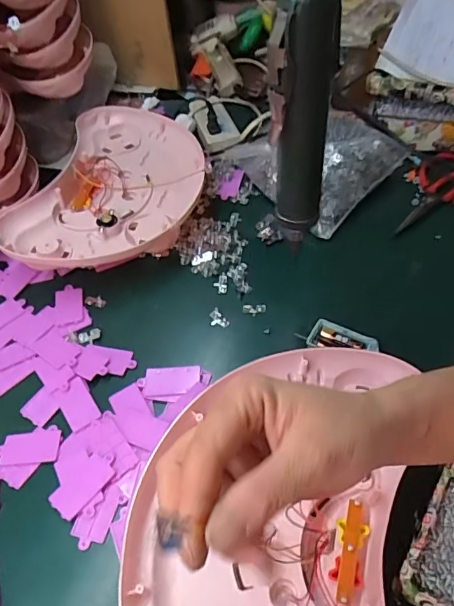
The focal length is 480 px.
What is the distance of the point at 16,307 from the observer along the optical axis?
624 mm

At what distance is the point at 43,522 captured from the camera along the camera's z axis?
0.436m

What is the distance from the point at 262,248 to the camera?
0.647 meters

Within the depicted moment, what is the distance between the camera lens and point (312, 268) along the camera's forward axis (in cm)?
60.6

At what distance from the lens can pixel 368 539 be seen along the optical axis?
0.374 m

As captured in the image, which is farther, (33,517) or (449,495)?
(33,517)

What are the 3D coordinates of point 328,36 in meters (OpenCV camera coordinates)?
(0.072, -0.185, 0.353)

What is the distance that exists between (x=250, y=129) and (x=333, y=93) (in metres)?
0.132

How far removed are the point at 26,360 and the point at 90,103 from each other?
1.563ft

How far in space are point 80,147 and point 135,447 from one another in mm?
508

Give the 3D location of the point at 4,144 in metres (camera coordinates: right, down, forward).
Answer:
(-0.291, -0.205, 0.660)

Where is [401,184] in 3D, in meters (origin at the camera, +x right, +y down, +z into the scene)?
(0.251, -0.169, 0.700)

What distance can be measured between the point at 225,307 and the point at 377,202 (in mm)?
268

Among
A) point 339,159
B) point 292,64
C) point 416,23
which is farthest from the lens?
point 416,23

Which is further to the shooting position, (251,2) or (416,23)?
(251,2)

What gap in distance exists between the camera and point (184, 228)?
0.690 meters

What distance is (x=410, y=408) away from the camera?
0.250 metres

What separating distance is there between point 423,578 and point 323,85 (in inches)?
14.86

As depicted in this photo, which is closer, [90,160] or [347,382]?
[347,382]

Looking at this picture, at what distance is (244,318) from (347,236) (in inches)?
7.17

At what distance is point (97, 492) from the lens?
44.8 centimetres

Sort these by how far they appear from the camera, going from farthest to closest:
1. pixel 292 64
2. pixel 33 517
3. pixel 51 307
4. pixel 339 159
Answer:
pixel 339 159, pixel 51 307, pixel 33 517, pixel 292 64

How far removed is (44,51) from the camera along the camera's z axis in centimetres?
72.1
